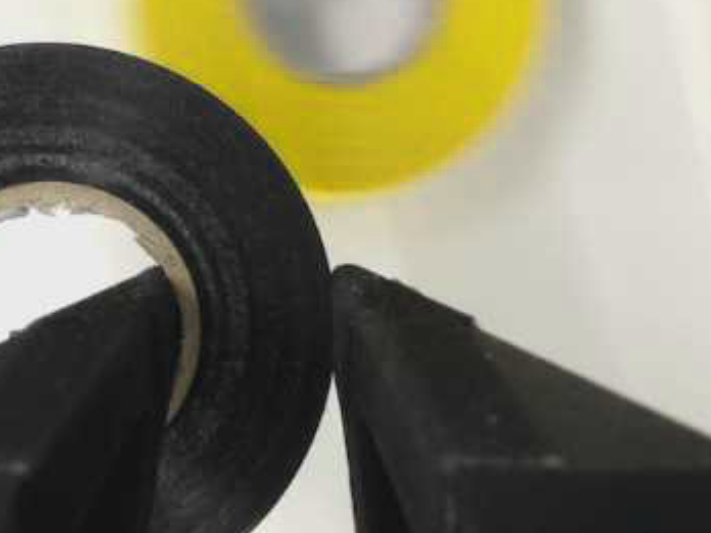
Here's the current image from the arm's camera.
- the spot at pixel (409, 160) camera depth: 9.0 inches
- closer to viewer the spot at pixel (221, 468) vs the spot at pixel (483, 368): the spot at pixel (483, 368)
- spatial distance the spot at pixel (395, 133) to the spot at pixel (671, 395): 2.9 inches
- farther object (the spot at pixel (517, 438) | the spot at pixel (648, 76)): the spot at pixel (648, 76)
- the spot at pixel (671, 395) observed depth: 10.0 inches
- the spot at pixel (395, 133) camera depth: 9.0 inches
